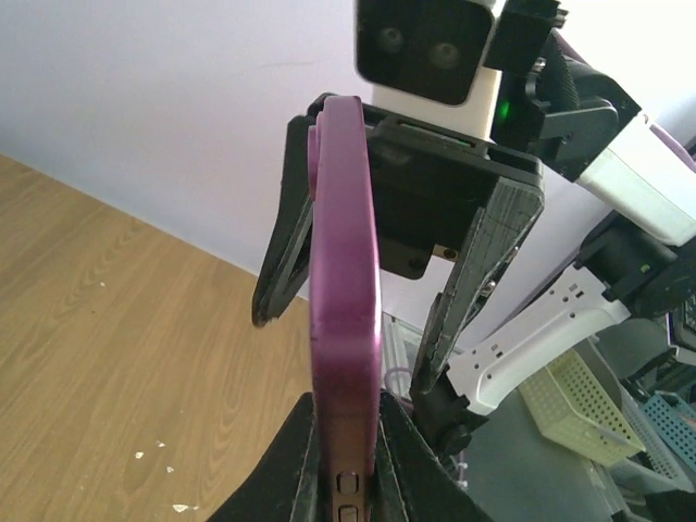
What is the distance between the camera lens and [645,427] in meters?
1.130

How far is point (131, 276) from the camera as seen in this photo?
1.817 ft

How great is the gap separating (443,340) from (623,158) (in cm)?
24.8

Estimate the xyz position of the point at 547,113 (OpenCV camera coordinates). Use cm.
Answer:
(11.1, -8.4, 23.3)

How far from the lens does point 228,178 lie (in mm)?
679

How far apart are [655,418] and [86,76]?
1.569 m

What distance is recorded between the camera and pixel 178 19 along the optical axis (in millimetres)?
560

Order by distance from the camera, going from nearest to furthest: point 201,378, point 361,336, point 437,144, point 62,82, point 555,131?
1. point 361,336
2. point 437,144
3. point 555,131
4. point 201,378
5. point 62,82

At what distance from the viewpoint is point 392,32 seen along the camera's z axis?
5.36 inches

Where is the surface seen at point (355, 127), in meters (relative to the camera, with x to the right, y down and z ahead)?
(0.002, -0.024, 0.076)

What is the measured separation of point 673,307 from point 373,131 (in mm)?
404

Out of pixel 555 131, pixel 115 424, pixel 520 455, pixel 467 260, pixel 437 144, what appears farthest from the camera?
pixel 520 455

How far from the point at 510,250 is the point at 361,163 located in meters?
0.101

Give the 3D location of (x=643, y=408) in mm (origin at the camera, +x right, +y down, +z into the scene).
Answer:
(873, 420, 1240)

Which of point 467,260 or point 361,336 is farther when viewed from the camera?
point 467,260

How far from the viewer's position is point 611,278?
42.2 centimetres

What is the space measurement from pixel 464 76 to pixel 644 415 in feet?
4.796

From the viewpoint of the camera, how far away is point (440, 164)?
165 millimetres

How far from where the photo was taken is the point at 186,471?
1.337ft

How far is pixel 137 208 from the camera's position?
697 mm

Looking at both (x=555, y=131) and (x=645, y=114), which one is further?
(x=645, y=114)

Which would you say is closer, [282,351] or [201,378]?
[201,378]

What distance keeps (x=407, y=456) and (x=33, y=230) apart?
61.0cm
